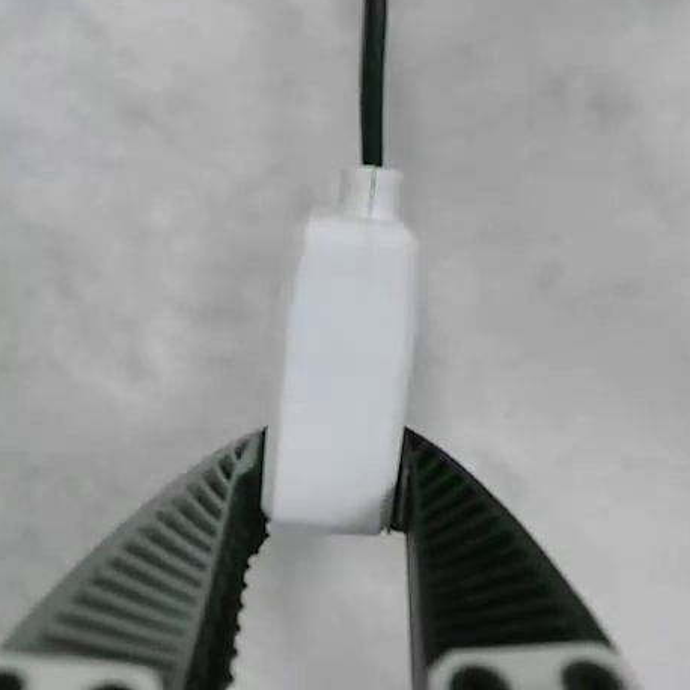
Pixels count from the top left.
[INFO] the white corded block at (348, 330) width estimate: 2.0 centimeters
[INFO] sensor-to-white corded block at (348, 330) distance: 10.6 centimeters
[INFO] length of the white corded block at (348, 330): 5.8 centimeters
